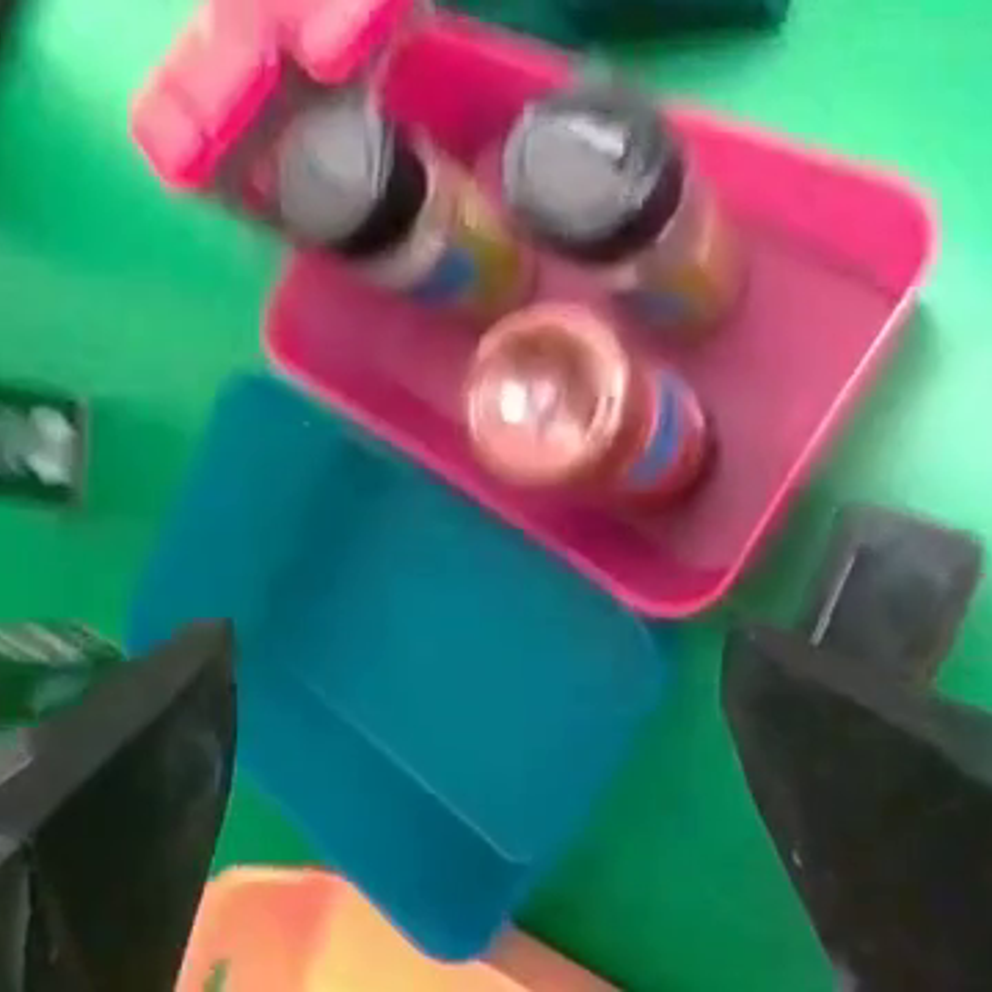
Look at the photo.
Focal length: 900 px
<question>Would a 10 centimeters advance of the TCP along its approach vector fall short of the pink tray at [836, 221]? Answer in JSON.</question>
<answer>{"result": true}</answer>
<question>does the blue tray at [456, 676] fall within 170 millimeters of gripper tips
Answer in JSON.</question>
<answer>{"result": false}</answer>
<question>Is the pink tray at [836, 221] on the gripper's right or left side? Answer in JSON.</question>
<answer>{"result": "right"}</answer>
